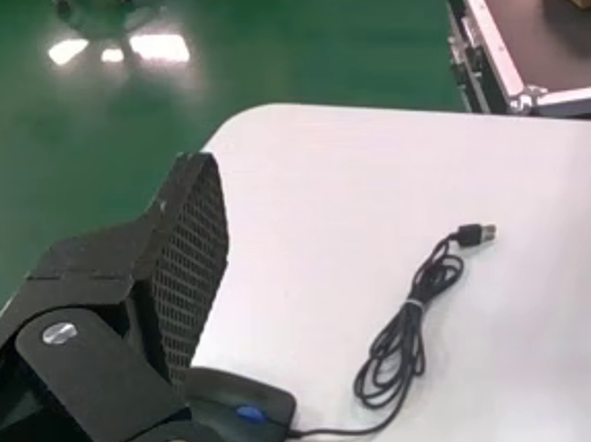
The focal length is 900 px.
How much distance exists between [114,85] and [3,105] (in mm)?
316

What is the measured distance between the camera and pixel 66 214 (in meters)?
2.356

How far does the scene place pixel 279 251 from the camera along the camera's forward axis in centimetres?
72.6

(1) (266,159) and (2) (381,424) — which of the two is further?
(1) (266,159)

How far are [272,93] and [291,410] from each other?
220.6 centimetres

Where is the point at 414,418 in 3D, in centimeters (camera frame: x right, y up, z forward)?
(7.7, -12.4, 57.7)

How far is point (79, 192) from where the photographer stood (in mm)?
2423

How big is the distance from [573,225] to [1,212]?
76.28 inches

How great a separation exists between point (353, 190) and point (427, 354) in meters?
0.201

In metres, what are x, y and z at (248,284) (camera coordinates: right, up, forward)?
(-0.033, -0.047, 0.705)

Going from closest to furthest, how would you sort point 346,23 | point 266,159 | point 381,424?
point 381,424
point 266,159
point 346,23

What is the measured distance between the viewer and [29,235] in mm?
2302

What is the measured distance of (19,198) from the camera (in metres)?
2.425

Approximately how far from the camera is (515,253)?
68.3cm

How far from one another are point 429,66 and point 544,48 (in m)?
1.368

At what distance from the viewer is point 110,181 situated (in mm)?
2455

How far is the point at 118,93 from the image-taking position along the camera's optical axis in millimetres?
2800

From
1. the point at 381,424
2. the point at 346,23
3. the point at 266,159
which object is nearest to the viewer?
the point at 381,424

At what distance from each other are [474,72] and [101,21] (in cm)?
186.3

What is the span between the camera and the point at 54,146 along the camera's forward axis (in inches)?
102.47

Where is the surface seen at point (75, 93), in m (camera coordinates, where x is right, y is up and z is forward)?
(-0.648, 0.391, 2.819)

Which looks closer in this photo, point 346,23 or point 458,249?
point 458,249

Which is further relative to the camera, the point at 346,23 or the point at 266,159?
the point at 346,23
